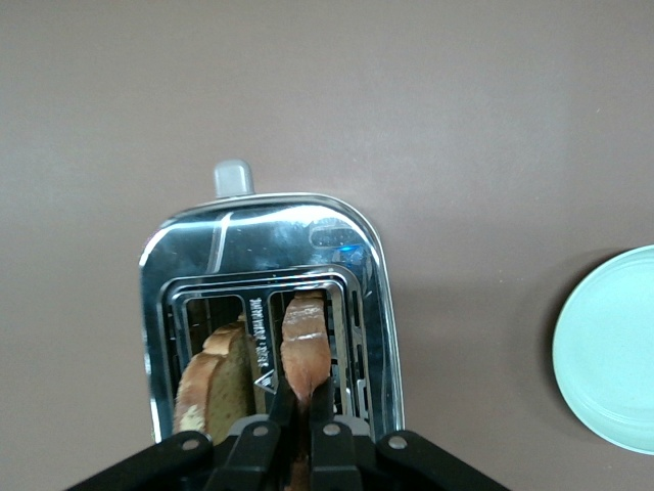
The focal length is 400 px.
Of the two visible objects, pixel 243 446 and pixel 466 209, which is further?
pixel 466 209

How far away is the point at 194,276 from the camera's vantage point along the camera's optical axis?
230 mm

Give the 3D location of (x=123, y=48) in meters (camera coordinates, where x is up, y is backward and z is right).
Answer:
(0.211, -0.412, -0.217)

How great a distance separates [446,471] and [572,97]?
394 millimetres

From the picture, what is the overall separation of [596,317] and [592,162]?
14.9 centimetres

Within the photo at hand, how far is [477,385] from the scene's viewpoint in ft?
1.321

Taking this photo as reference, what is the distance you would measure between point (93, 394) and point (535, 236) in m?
0.508

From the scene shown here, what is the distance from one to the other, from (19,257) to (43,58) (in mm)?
219

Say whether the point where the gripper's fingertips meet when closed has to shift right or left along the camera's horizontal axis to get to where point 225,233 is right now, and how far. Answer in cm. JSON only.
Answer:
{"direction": "left", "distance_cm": 5.0}

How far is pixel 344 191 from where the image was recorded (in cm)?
40.1

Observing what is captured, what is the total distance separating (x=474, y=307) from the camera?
39.7 centimetres

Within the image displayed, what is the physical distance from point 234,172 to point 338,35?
0.208 m

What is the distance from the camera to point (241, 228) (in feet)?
0.738

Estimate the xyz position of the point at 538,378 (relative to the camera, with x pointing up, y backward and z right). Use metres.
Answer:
(-0.130, -0.396, 0.209)

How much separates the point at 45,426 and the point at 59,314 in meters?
0.135

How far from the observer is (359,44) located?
15.24 inches

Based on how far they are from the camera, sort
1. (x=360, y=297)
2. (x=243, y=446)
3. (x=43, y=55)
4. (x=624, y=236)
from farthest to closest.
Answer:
1. (x=43, y=55)
2. (x=624, y=236)
3. (x=360, y=297)
4. (x=243, y=446)

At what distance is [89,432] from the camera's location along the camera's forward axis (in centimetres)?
45.3

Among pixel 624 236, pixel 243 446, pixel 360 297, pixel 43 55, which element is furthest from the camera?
pixel 43 55

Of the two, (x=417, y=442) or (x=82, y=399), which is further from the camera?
(x=82, y=399)

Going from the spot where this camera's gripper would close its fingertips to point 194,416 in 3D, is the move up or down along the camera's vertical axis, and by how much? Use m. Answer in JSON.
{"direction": "down", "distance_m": 0.019}

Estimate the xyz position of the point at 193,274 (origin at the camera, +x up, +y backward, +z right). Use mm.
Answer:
(-14, -231, -80)

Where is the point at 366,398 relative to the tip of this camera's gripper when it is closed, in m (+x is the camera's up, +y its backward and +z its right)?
(-0.023, -0.064, 0.031)

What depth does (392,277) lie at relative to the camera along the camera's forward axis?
40.3 cm

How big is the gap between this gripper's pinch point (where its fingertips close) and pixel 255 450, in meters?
0.059

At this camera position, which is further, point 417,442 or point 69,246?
point 69,246

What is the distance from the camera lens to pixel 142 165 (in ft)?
1.379
